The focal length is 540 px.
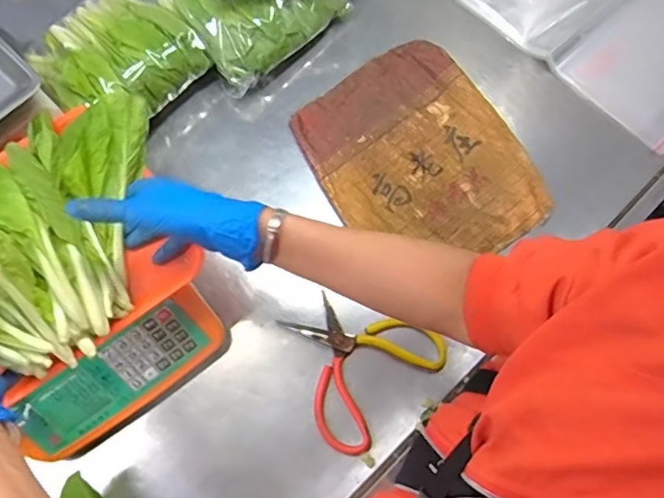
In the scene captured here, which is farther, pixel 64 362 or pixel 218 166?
pixel 218 166

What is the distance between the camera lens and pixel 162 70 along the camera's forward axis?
656 millimetres

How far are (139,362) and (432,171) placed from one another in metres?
0.402

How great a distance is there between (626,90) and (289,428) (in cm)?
59.4

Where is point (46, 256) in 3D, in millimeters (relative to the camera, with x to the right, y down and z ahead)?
(-241, 6, 461)

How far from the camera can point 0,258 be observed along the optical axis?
1.430ft

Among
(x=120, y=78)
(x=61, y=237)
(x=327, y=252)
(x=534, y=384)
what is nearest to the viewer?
(x=534, y=384)

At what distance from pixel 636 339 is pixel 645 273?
0.115ft

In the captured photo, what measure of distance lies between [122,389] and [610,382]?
1.553ft

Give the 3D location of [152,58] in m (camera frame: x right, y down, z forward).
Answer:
(-0.213, -0.226, 0.647)

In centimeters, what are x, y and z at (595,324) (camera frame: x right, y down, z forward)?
(13.8, 4.0, 28.4)

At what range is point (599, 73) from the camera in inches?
27.80

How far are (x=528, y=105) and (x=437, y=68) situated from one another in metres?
0.127

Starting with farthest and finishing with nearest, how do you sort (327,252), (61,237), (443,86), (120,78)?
(443,86) > (120,78) > (61,237) > (327,252)

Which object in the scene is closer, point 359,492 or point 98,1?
point 359,492

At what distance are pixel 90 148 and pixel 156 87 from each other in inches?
6.66

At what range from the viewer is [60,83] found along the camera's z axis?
64.7 cm

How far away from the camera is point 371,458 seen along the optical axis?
580mm

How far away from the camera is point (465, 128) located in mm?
689

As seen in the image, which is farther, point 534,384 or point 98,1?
point 98,1

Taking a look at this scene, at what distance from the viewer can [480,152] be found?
679mm

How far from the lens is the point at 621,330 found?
269 mm

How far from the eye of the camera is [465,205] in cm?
65.9
